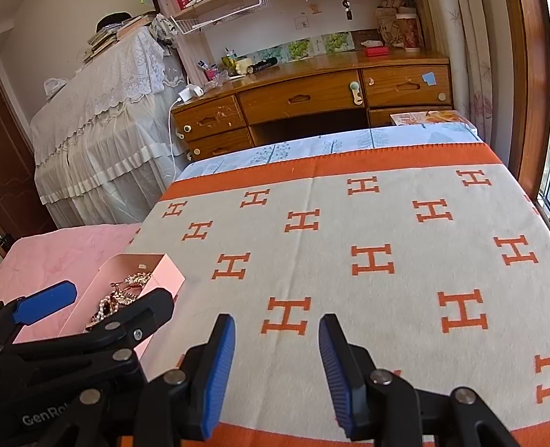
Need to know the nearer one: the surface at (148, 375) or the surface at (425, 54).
surface at (148, 375)
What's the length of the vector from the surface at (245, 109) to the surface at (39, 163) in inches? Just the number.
71.7
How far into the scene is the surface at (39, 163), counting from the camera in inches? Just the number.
66.9
